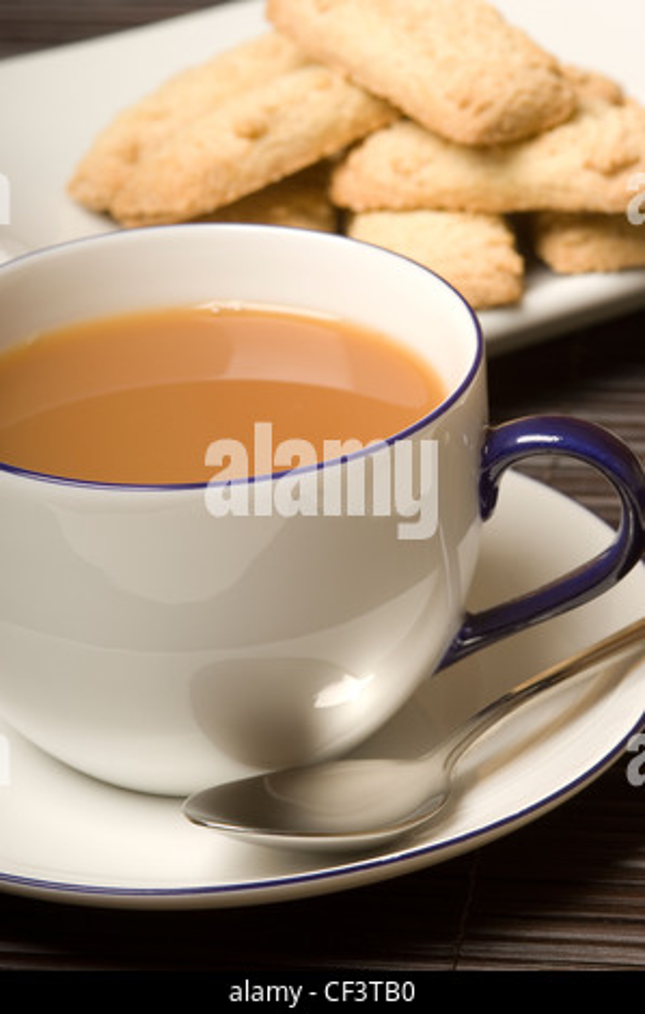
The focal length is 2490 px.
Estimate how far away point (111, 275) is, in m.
0.472
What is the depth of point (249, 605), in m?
0.419
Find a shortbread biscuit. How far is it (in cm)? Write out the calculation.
Location: (249, 145)
Edge pixels: (111, 210), (367, 93)
Size in the image = sqrt((367 - 111)^2 + (210 - 93)^2) = 281 px
Real size: about 6.6 cm
Depth = focal length * real size / size in the image = 2490 * 6.6 / 281 = 58.5 cm
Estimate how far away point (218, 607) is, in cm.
41.8
